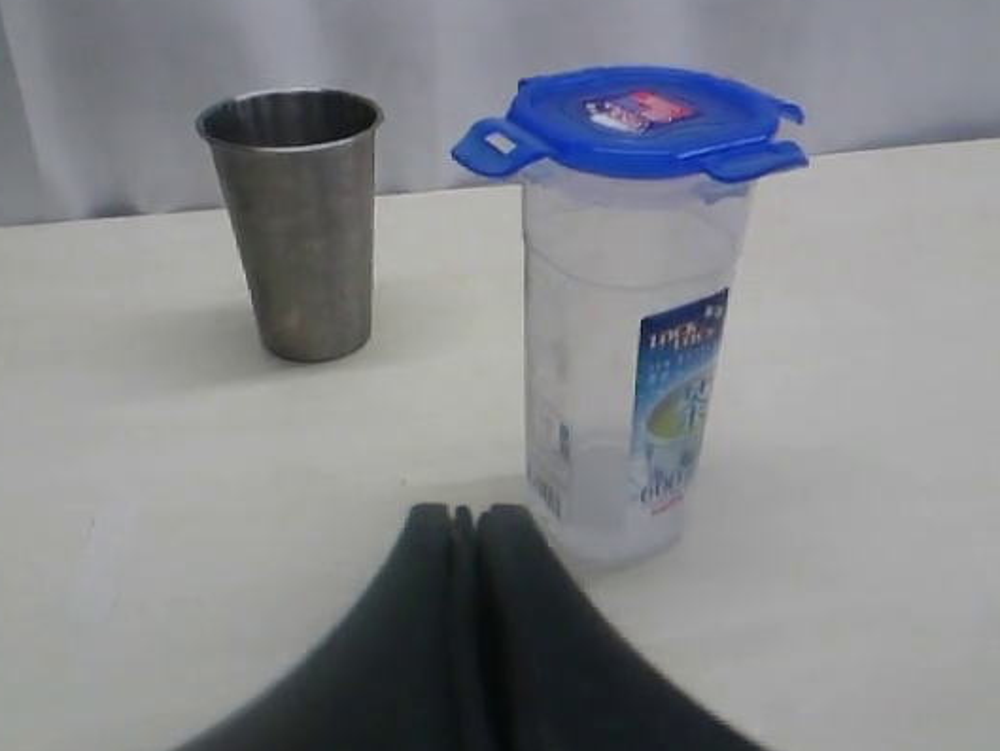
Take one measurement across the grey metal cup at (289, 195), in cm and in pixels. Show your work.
Real size ~ 14.1 cm
Endpoints: (289, 91), (289, 358)
Apparent size = 358 - 91 = 267 px
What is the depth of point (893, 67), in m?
0.718
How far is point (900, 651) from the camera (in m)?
0.337
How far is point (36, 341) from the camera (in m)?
0.521
